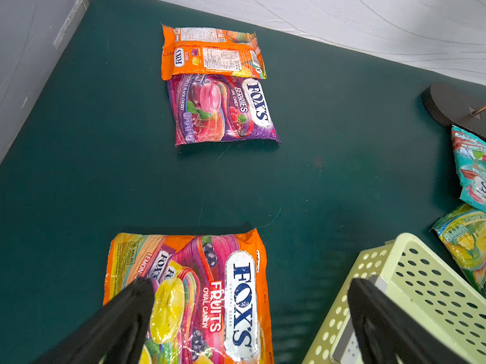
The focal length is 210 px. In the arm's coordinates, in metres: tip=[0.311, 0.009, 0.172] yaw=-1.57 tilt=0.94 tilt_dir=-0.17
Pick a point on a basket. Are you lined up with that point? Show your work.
Basket: at (424, 285)
Where the gripper would land if it went straight down: (221, 285)
Offset right in the picture ≈ 0.237 m
Offset up in the picture ≈ -0.002 m
Picture right, in the arm's axes = (cos(yaw), sin(yaw)) = (cos(-1.57), sin(-1.57)) = (0.001, -1.000)
Picture up, in the arm's axes = (-sin(yaw), cos(yaw)) = (1.000, 0.001)
Move = offset right * picture right + offset up * picture up = 0.237 * (0.001, -1.000) + (-0.002) * (1.000, 0.001) = (-0.002, -0.237) m
Target = tip + move = (0.311, 0.009) + (-0.002, -0.237) = (0.309, -0.228) m
Length of the move = sqrt((-0.002)^2 + (-0.237)^2) = 0.237 m
Lined up (within 0.02 m)? 0.237 >= 0.02, so no
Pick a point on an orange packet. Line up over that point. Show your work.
Orange packet: at (199, 50)
Where the gripper would land if it went straight down: (221, 285)
Offset right in the picture ≈ -0.055 m
Offset up in the picture ≈ 0.317 m
Picture right, in the arm's axes = (cos(yaw), sin(yaw)) = (cos(-1.57), sin(-1.57)) = (0.001, -1.000)
Picture up, in the arm's axes = (-sin(yaw), cos(yaw)) = (1.000, 0.001)
Move = offset right * picture right + offset up * picture up = -0.055 * (0.001, -1.000) + 0.317 * (1.000, 0.001) = (0.317, 0.055) m
Target = tip + move = (0.311, 0.009) + (0.317, 0.055) = (0.628, 0.064) m
Length of the move = sqrt(0.317^2 + 0.055^2) = 0.322 m
Already lined up (within 0.02 m)? 0.322 >= 0.02, so no
